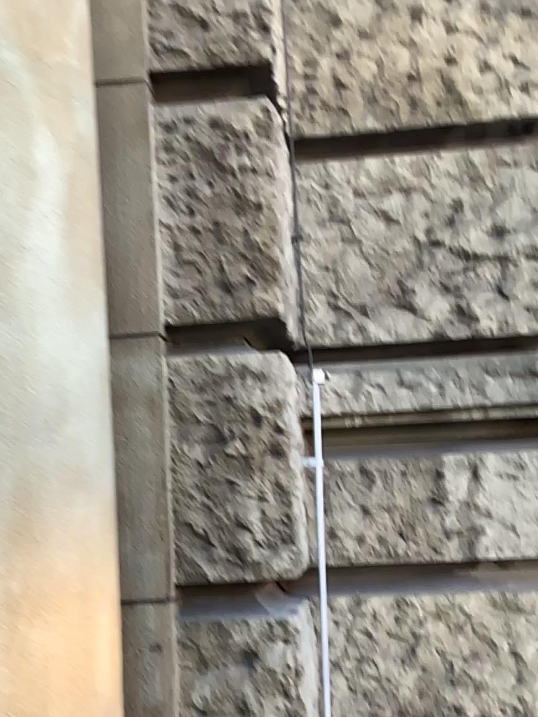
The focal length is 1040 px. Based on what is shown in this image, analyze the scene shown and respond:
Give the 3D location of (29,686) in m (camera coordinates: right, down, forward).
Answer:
(-0.32, 0.43, 1.35)

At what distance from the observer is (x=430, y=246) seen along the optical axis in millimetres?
2425

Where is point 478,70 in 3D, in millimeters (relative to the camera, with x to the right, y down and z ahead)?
(492, -673, 2464)

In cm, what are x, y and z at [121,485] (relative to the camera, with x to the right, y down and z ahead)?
(-28, 24, 195)

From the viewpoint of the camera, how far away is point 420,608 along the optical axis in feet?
7.53

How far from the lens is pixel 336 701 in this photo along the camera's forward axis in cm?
228

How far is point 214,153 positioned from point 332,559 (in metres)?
0.94

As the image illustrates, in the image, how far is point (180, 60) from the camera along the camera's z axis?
211 cm

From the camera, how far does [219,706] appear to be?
6.27 feet

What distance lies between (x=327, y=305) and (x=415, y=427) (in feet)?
1.16

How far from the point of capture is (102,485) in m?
1.48

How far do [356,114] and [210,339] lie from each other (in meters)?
0.78

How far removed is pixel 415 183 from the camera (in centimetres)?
245

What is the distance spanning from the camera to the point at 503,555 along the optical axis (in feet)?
7.61

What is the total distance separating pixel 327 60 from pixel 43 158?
3.86 ft

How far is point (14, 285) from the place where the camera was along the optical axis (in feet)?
4.71
